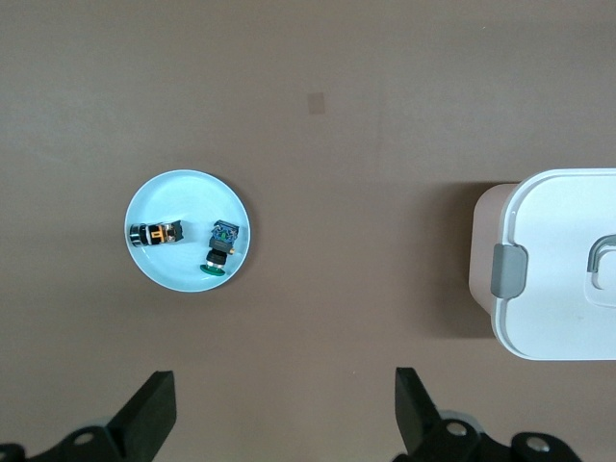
Per the wrist feed, pointing the jaws at the plate @ [191, 196] needs a move up.
The side offset from the fingertips to the plate @ [191, 196] works out to 0.17 m to the left.
The plate @ [191, 196] appears at a camera distance of 0.56 m.
